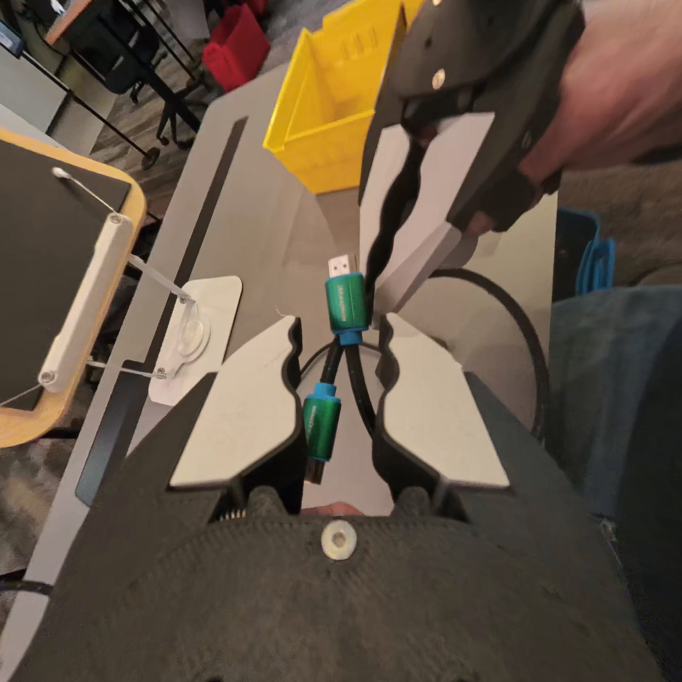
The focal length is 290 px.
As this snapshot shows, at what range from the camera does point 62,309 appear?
1.028 feet

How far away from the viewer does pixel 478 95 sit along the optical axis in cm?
11.9

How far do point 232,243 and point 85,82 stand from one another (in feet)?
19.08

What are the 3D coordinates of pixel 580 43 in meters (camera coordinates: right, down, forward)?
(0.096, -0.120, 0.115)

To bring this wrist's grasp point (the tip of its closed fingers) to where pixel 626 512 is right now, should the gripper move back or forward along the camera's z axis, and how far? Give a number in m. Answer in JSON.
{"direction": "forward", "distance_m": 0.063}

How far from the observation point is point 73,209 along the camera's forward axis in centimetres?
33.7

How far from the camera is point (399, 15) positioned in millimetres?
354

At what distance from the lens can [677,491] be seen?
0.18m

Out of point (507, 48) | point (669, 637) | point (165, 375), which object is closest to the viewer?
point (507, 48)

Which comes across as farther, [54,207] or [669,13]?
[54,207]

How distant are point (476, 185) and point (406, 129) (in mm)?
62

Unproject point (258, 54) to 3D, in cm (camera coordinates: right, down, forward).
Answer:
(-63.5, -220.5, 219.9)

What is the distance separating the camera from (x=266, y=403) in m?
0.08

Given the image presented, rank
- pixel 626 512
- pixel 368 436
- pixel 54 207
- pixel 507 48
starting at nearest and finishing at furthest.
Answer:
pixel 507 48 → pixel 626 512 → pixel 368 436 → pixel 54 207

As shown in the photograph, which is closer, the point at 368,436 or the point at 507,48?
the point at 507,48

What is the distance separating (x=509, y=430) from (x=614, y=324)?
29.2 centimetres

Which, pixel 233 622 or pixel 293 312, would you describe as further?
pixel 293 312

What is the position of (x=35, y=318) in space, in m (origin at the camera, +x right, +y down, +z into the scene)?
(-0.326, -0.024, 0.306)

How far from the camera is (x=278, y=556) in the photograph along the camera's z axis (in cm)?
4.7

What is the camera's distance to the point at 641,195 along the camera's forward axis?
0.85 metres

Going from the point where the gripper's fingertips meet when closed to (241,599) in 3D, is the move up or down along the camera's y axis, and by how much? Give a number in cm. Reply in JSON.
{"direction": "down", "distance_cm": 4.9}

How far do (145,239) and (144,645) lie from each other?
251.9 cm

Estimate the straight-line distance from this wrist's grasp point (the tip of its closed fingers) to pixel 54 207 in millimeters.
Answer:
408

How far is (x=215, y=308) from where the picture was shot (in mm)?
483

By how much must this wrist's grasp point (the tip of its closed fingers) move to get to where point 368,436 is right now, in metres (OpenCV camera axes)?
(0.029, 0.112, 0.162)

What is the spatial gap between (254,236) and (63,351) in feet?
1.02

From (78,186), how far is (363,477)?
0.47 m
